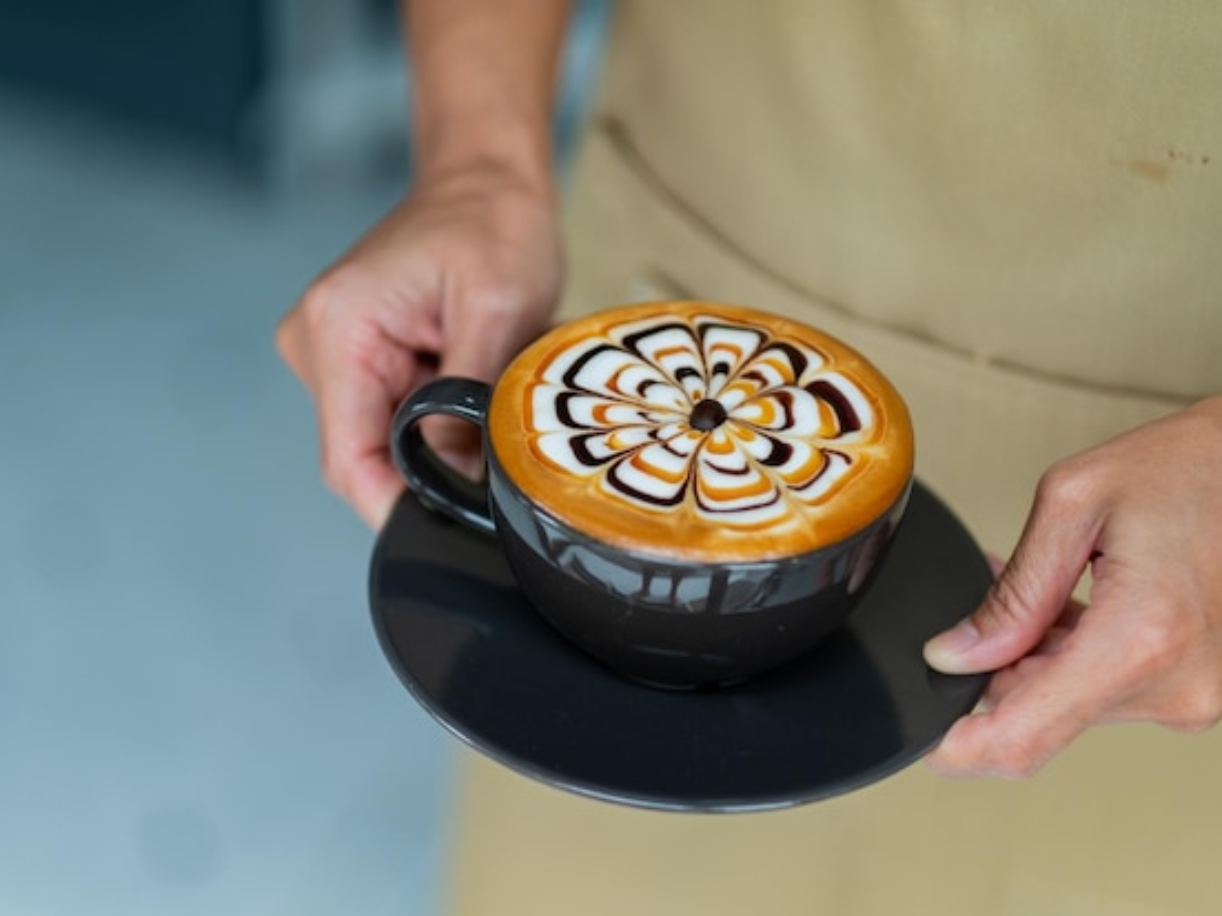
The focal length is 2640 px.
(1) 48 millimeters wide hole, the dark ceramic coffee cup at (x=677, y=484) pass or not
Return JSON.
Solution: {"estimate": false}
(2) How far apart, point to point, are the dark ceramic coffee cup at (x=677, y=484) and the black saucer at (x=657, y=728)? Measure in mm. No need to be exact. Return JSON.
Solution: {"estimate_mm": 63}
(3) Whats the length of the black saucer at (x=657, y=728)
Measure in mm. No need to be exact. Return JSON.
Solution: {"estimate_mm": 148}
